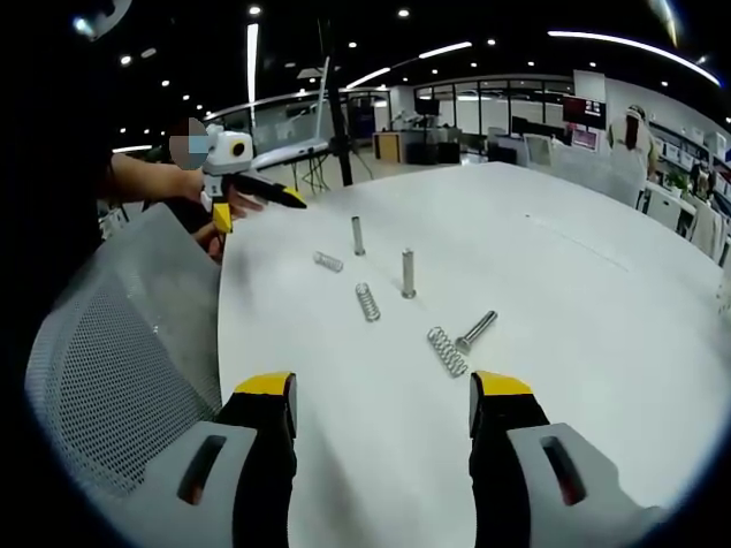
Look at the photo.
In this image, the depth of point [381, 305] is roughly 27.1 cm.
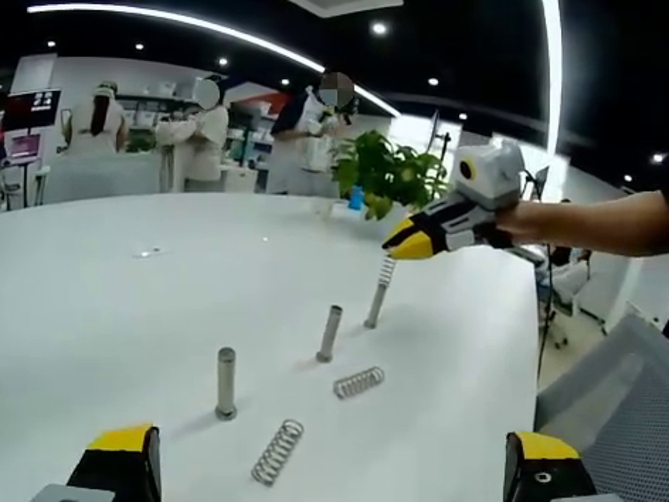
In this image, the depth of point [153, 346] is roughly 23.4 cm.
